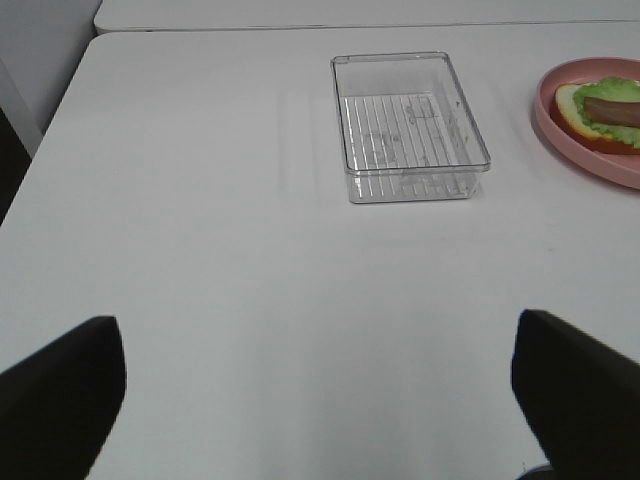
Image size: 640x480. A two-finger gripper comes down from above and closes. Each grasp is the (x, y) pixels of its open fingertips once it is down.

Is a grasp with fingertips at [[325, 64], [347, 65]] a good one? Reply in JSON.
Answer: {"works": false, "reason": "misses"}

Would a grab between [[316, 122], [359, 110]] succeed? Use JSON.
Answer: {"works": false, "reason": "off_balance"}

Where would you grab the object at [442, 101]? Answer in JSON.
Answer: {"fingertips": [[431, 115], [479, 119]]}

